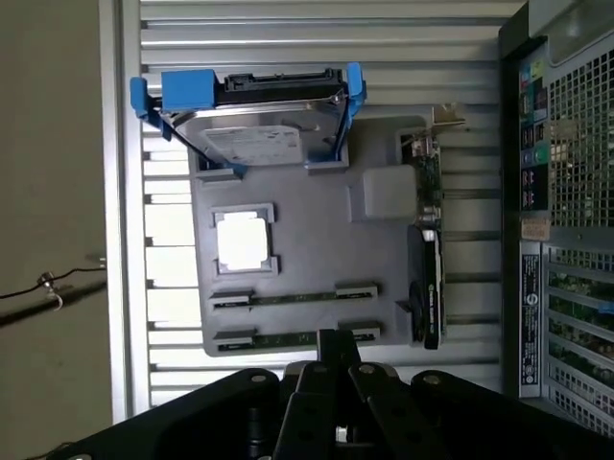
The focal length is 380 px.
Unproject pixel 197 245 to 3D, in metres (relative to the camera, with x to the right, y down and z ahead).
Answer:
(-0.100, 0.010, 0.344)

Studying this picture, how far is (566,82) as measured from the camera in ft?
0.896

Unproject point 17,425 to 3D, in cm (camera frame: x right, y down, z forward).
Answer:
(-94.0, 62.6, 121.9)

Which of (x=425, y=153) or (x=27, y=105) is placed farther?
(x=27, y=105)

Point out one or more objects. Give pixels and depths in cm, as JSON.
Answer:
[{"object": "grey holder", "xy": [317, 249], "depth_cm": 34.4}, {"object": "ram", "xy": [293, 299], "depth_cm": 34.3}]

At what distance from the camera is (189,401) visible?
0.090m

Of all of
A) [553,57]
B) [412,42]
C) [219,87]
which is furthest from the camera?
[412,42]

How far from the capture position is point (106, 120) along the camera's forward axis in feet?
1.134

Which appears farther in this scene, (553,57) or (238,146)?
(553,57)

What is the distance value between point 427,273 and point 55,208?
1312 mm

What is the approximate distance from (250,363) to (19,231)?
124.8 centimetres

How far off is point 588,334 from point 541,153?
0.476ft

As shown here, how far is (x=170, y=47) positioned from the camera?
0.348 meters

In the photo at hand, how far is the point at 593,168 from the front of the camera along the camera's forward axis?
0.822 ft

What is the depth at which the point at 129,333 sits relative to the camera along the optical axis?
35.8 cm

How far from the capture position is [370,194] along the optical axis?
20.6 centimetres

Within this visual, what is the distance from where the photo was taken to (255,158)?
30.1 cm

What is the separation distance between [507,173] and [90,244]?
1245 millimetres
